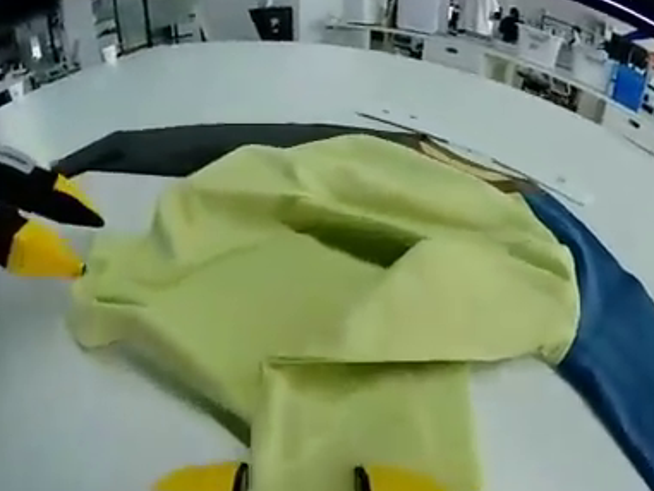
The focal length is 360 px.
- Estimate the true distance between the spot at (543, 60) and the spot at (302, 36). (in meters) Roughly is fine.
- They're about 1.65m apart.
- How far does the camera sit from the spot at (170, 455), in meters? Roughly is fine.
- I'd say 0.11m.
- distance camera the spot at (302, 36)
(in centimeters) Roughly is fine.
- About 238cm.
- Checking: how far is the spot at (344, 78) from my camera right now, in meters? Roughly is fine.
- It's roughly 0.61m from the lens.
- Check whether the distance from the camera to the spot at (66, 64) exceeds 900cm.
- no
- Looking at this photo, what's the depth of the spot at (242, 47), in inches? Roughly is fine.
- 41in, roughly.
